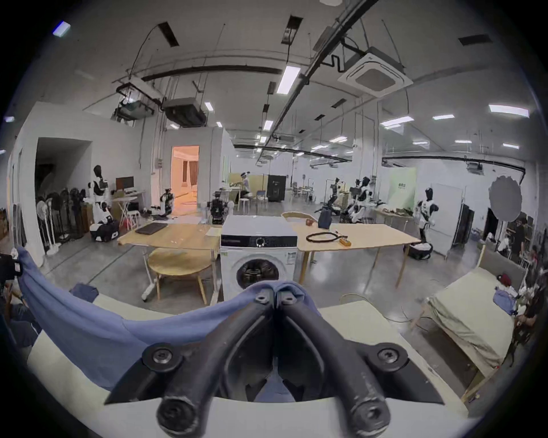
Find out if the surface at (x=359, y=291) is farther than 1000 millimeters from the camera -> yes
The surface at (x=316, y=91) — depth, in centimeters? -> Roughly 529.5 centimeters from the viewpoint.
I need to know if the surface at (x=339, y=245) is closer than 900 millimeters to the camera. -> no
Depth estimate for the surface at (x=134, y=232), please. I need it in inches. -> About 47.0 inches.
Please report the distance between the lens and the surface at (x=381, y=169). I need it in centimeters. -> Depth: 554.6 centimeters.
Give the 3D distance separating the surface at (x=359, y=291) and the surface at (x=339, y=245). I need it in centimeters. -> I'd say 104.4 centimeters.
